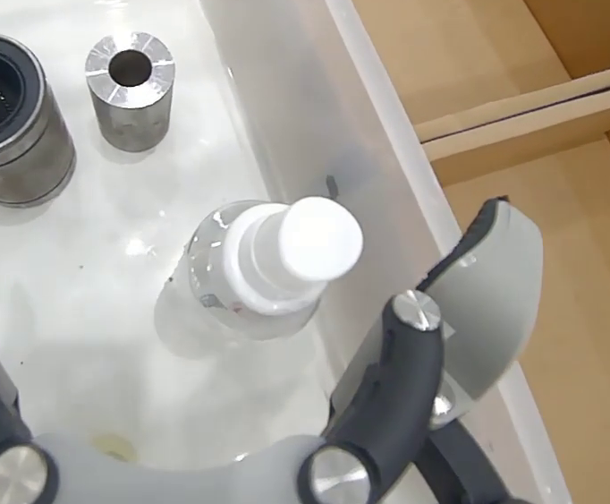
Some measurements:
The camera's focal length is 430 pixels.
Input: Compute the depth of the bushing @ (x=131, y=91) in camera coordinates.
Output: 6.2 inches
Input: Distance from camera to pixel (x=449, y=63): does it exceed 5 inches?
Output: Yep
Input: Work out which of pixel (x=476, y=89) and pixel (x=293, y=1) is closer to the camera.
Output: Pixel (x=293, y=1)
Input: At what distance from the camera does pixel (x=451, y=49) appear?
Output: 10.8 inches
Input: Estimate how far from the lens pixel (x=115, y=411) is.
Output: 7.3 inches
Input: Judging from the image, how far is the bushing @ (x=131, y=91) from pixel (x=451, y=49)?
Output: 8.2 inches
Input: Checking: how far is pixel (x=115, y=411) from pixel (x=476, y=89)?
Output: 10.5 inches
Input: i need the depth for pixel (x=487, y=19)
Output: 11.4 inches
